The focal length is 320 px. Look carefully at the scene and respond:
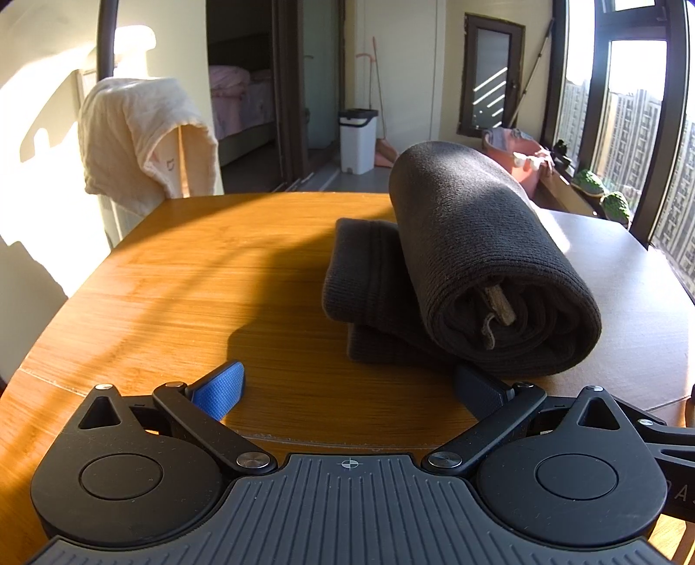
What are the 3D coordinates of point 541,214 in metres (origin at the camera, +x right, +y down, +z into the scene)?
(0.223, -0.084, 0.321)

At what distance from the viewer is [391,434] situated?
13.5cm

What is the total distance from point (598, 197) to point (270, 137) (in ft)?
7.709

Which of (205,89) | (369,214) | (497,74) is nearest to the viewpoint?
(369,214)

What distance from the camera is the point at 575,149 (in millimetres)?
1581

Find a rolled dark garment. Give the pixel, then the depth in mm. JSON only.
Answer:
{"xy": [486, 270], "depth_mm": 109}

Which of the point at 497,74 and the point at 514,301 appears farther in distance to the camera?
the point at 497,74

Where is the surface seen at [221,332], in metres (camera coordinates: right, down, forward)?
(-0.076, 0.027, 0.183)

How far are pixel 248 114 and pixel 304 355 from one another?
7.516 ft

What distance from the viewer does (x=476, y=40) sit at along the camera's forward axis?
5.564 ft

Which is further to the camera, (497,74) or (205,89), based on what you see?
(497,74)

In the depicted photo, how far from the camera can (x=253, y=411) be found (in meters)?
0.143

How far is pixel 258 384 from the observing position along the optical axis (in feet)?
0.510

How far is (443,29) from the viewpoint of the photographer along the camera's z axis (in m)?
1.684

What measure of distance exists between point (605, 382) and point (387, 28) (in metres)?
2.477

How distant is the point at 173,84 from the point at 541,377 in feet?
1.483

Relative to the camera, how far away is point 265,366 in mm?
165

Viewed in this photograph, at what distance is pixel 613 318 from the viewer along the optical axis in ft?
0.619
